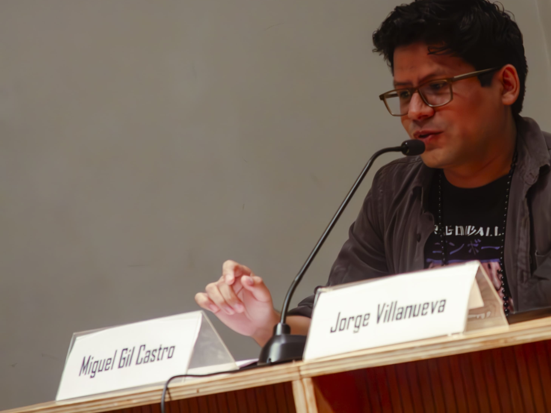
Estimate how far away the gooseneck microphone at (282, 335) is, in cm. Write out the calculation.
Edges: (403, 141), (272, 364)
True size across the line of sight ≈ 33.0 cm
Size in pixels = sqrt((403 - 272)^2 + (364 - 141)^2) = 259 px
Focal length ≈ 4590 px
Depth = focal length * true size / size in pixels = 4590 * 33.0 / 259 = 584.8 cm
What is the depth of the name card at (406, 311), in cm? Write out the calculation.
Edges: (310, 325), (496, 291)
True size across the line of sight ≈ 23.4 cm
Size in pixels = sqrt((496 - 310)^2 + (325 - 291)^2) = 189 px
Depth = focal length * true size / size in pixels = 4590 * 23.4 / 189 = 568.3 cm
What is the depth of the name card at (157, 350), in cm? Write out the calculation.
Edges: (56, 393), (234, 360)
True size across the line of sight ≈ 23.1 cm
Size in pixels = sqrt((234 - 56)^2 + (393 - 360)^2) = 181 px
Depth = focal length * true size / size in pixels = 4590 * 23.1 / 181 = 585.8 cm
